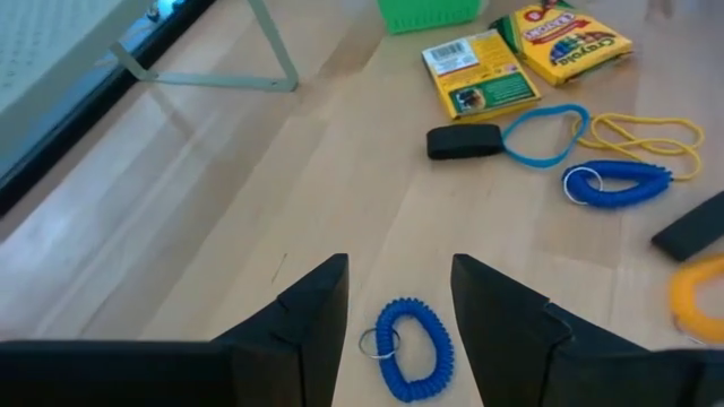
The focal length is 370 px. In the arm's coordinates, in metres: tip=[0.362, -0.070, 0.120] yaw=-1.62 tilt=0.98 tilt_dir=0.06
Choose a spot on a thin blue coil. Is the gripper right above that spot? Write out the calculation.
Thin blue coil: pixel (652, 175)
Where the gripper would land: (422, 365)
Error right in the picture ~ 0.160 m
Error up in the picture ~ 0.104 m
Picture right, in the arm's axes = (cos(yaw), sin(yaw)) = (cos(-1.62), sin(-1.62)) = (-0.049, -0.999)
Picture up, in the arm's axes = (-sin(yaw), cos(yaw)) = (0.999, -0.049)
Move = error right * picture right + error up * picture up = 0.160 * (-0.049, -0.999) + 0.104 * (0.999, -0.049) = (0.096, -0.165) m
New position = tip + move = (0.362, -0.070) + (0.096, -0.165) = (0.458, -0.235) m
Length of the move = sqrt(0.096**2 + (-0.165)**2) = 0.191 m
Lined up (within 0.02 m)? 0.191 >= 0.02, so no
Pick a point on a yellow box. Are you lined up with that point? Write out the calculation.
Yellow box: pixel (487, 88)
Where the gripper would land: (422, 365)
Error right in the picture ~ 0.075 m
Error up in the picture ~ 0.207 m
Picture right, in the arm's axes = (cos(yaw), sin(yaw)) = (cos(-1.62), sin(-1.62)) = (-0.049, -0.999)
Picture up, in the arm's axes = (-sin(yaw), cos(yaw)) = (0.999, -0.049)
Move = error right * picture right + error up * picture up = 0.075 * (-0.049, -0.999) + 0.207 * (0.999, -0.049) = (0.203, -0.085) m
New position = tip + move = (0.362, -0.070) + (0.203, -0.085) = (0.565, -0.155) m
Length of the move = sqrt(0.203**2 + (-0.085)**2) = 0.220 m
Lined up (within 0.02 m)? 0.220 >= 0.02, so no
